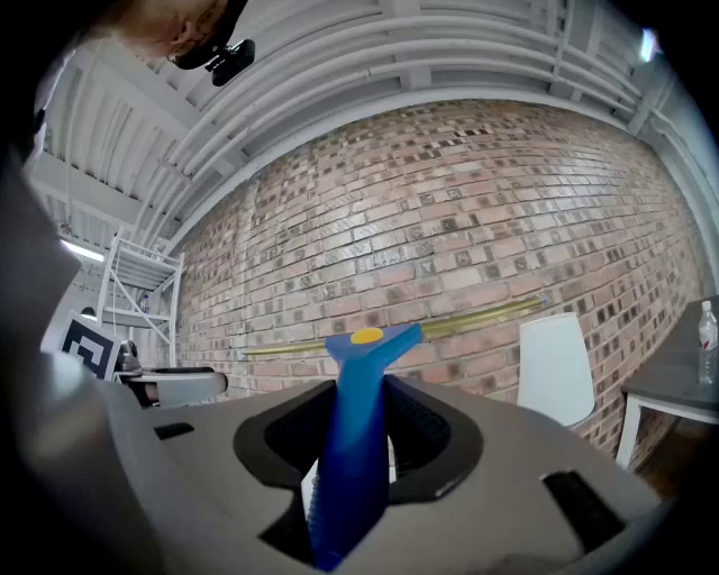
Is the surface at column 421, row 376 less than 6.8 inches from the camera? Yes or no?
no
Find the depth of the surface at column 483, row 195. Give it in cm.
The surface at column 483, row 195 sits about 49.3 centimetres away.
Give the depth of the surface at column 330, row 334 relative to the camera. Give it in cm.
53.1 centimetres from the camera.
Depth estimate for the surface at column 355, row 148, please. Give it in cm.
Maybe 74.5 centimetres.
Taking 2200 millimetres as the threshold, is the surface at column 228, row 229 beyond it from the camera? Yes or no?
no
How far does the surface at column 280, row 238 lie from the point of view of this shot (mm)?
I'd estimate 710 millimetres.
